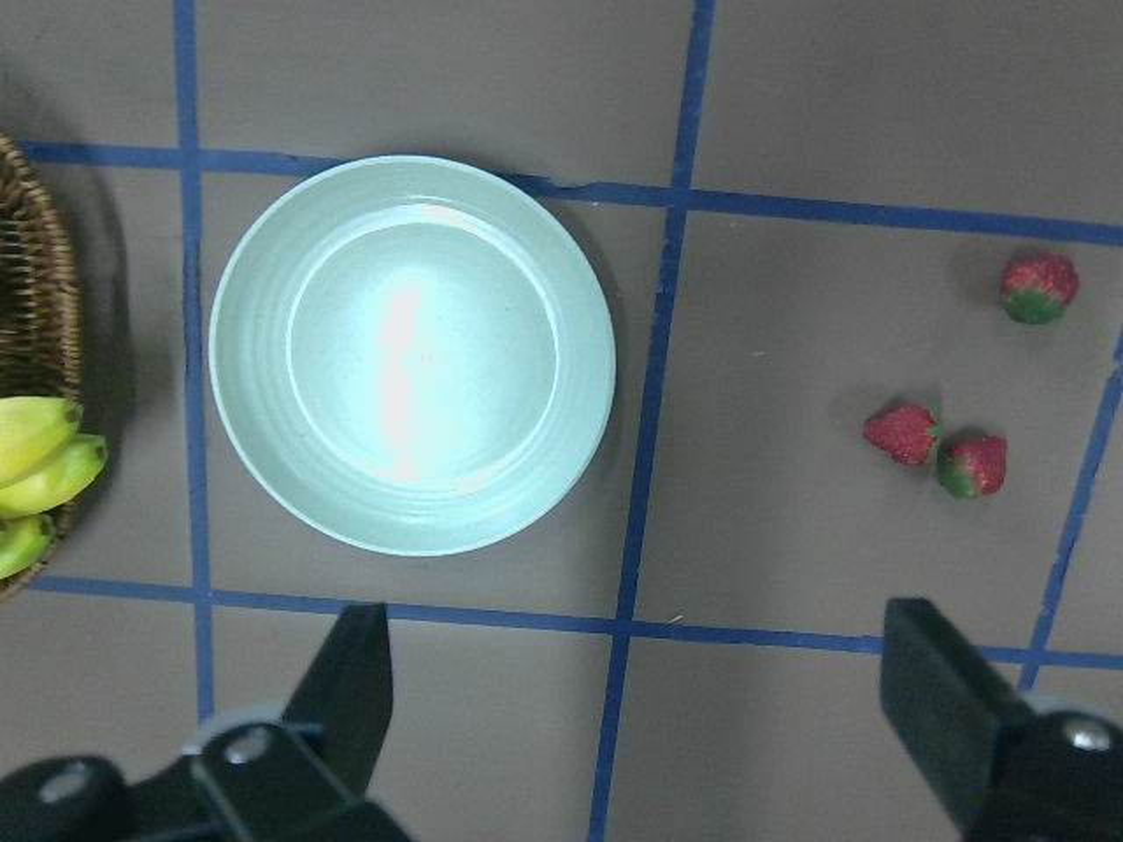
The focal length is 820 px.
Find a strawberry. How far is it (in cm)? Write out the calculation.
Location: (1039, 285)
Edge pixels: (1039, 256), (1039, 323)
Size in the image = 323 - 256 = 67 px
True size ≈ 3.1 cm
Depth = focal length * true size / size in the image = 820 * 3.1 / 67 = 37.9 cm
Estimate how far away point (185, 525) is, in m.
0.45
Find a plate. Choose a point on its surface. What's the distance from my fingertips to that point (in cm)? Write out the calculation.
Where the fingertips would meet: pixel (634, 617), depth ≈ 15.9 cm
Plate: pixel (414, 351), depth ≈ 41.5 cm
Ahead = object depth - fingertip depth = 41.5 - 15.9 = 25.6 cm
Right of the fingertips ≈ -9.3 cm
Down from the fingertips ≈ -7.2 cm
Straight-line distance = sqrt(ahead^2 + right^2 + down^2) = sqrt(25.6^2 + (-9.3)^2 + (-7.2)^2) = 28.2 cm
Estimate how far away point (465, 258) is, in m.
0.40
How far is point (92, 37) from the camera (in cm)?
37.9
